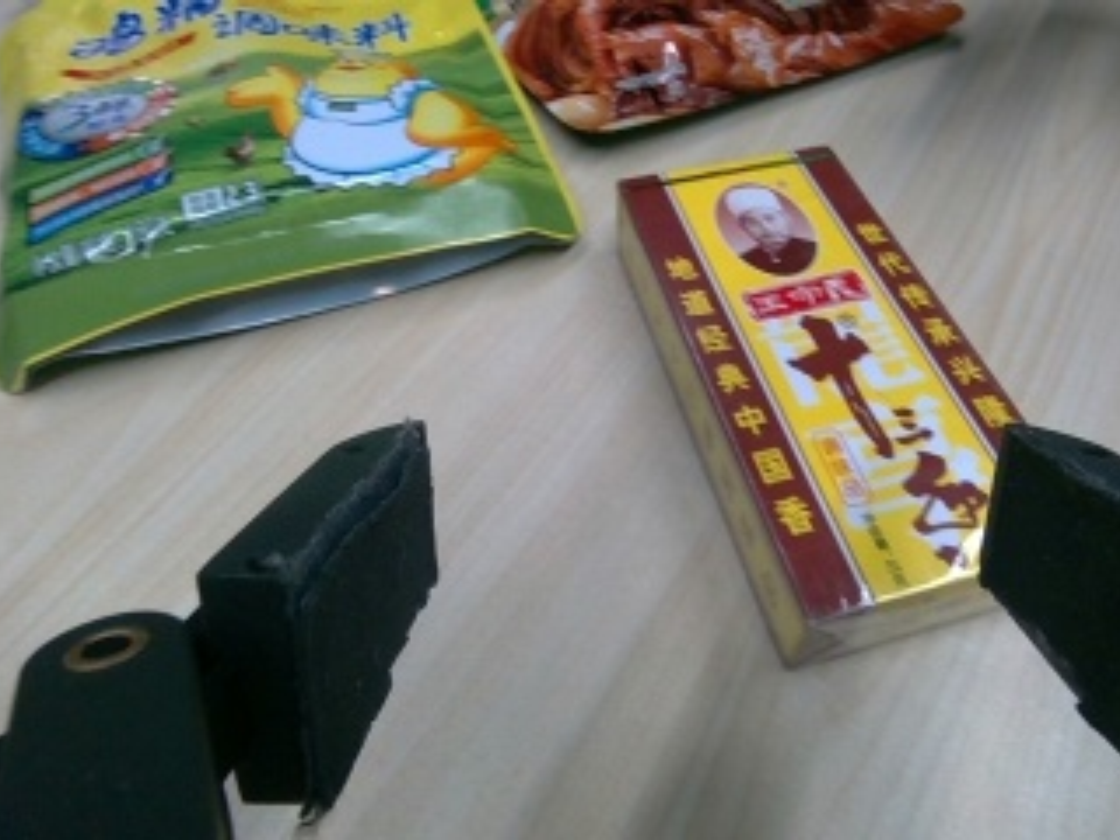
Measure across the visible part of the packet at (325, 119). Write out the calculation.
Physical size ≈ 13.5 cm
Edges: (10, 202), (504, 73)
Apparent size = √((504 − 10)² + (202 − 73)²) = 511 px
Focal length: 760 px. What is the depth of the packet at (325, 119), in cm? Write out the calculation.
Depth = focal length × physical size ÷ apparent size = 760 × 13.5 ÷ 511 = 20.1 cm
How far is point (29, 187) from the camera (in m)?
0.19
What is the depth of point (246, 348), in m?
0.19
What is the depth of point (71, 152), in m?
0.19
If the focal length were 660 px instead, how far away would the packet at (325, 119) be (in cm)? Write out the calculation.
Depth = focal length × physical size ÷ apparent size = 660 × 13.5 ÷ 511 = 17.4 cm
